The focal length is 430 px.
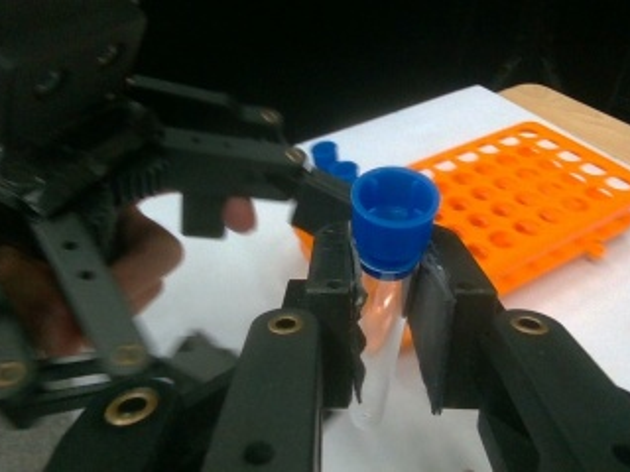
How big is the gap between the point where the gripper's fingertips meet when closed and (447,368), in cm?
4.0

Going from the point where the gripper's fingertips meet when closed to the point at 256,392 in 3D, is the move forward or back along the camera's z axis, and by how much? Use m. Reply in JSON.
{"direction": "back", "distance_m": 0.059}

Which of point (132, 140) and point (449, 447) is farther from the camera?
point (449, 447)

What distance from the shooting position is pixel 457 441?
0.233 m

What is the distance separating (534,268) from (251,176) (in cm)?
22.3

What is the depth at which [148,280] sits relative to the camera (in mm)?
180

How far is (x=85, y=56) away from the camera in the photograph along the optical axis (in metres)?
0.109

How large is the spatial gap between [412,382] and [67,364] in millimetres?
205

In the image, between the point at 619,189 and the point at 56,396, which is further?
the point at 619,189

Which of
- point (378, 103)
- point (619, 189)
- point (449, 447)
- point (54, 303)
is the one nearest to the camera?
point (54, 303)

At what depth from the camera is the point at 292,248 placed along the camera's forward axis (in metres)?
0.361

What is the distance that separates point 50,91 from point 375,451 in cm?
22.4

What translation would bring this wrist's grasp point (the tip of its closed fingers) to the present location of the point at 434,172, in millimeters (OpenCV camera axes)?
(81, -60, 226)

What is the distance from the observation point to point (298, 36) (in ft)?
3.185

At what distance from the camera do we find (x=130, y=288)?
0.567 feet

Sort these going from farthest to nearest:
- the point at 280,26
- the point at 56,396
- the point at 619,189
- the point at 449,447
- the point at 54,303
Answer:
1. the point at 280,26
2. the point at 619,189
3. the point at 449,447
4. the point at 54,303
5. the point at 56,396

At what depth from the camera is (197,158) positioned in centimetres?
14.8

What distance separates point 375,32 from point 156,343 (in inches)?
40.89

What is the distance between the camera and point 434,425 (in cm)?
24.1

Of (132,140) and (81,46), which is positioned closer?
(81,46)

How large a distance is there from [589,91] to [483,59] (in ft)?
1.156

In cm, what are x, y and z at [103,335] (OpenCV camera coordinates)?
(-5.1, 2.4, 10.7)

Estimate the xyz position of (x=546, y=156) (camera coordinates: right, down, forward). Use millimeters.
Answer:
(187, -64, 334)

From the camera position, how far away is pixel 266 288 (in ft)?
1.095

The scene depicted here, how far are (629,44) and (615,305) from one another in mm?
1298

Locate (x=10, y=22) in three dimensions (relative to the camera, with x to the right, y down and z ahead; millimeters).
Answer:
(-66, -46, 96)

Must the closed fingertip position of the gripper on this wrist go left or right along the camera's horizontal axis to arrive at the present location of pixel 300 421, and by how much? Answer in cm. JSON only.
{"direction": "left", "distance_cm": 1.7}
